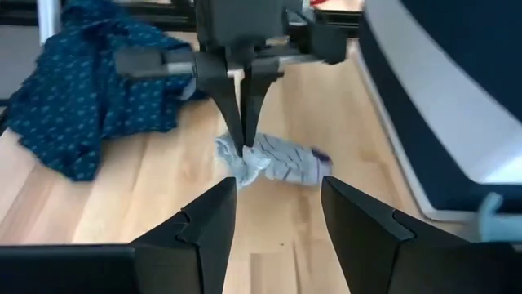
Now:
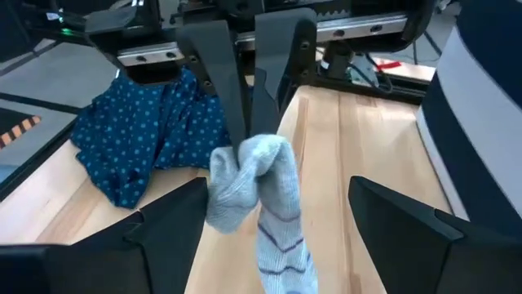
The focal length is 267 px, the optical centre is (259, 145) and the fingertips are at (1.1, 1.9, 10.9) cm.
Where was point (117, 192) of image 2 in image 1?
[72, 167]
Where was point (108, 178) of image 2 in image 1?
[58, 156]
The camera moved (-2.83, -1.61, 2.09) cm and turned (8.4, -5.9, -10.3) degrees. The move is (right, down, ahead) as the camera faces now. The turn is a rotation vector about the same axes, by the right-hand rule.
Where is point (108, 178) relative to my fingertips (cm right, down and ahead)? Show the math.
Match in image 1: (58, 156)
Lens distortion: small
With the camera's turn undone = (58, 156) rotated by (-8.4, 5.9, 10.3) degrees = (95, 162)
Disparity in y = 162 - 178 = -16 px
Pixels from centre = 162 - 145 = 17 px
Depth = (focal length * move down - pixels from centre * move ahead) / disparity = (267 * (-1.61) - 17 * 2.09) / (-16) = (-429.87 - 35.53) / (-16) = -465.4 / (-16) = 29.1 cm
Right of the camera = (x - centre x) * depth / focal length = (108 - 259) * 29.1 / 267 = -16.5 cm
Down from the camera = (y - centre y) * depth / focal length = (178 - 145) * 29.1 / 267 = 3.6 cm
From the fingertips = (right, down, depth) - fingertips = (-16.5, 3.6, 29.1) - (1.1, 1.9, 10.9) = (-17.6, 1.7, 18.2) cm
Between the fingers? no
